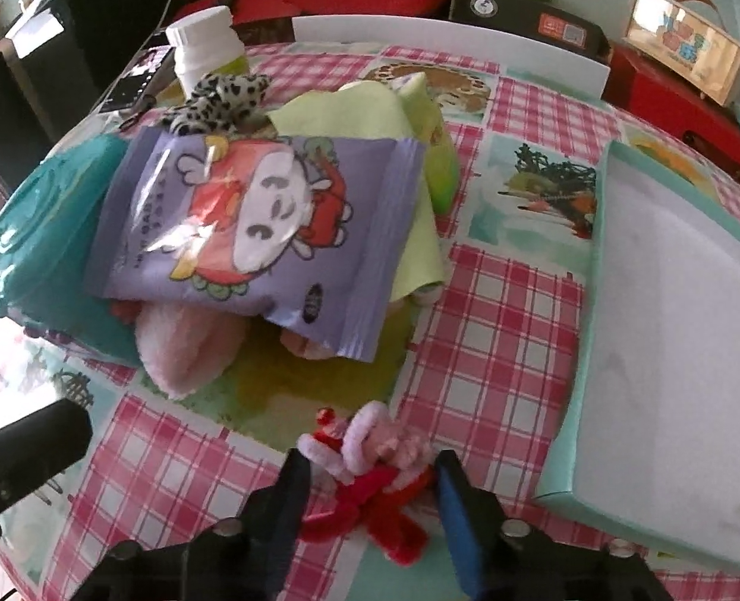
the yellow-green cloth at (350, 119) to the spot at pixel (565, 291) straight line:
12 centimetres.
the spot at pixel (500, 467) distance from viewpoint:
12 centimetres.
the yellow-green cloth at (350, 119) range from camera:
12 centimetres.
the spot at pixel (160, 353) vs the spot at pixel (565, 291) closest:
The spot at pixel (160, 353).
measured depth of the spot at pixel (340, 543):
11 centimetres.
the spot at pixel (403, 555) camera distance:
10 centimetres.
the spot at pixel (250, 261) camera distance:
8 centimetres.
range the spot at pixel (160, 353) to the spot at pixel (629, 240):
24 centimetres.
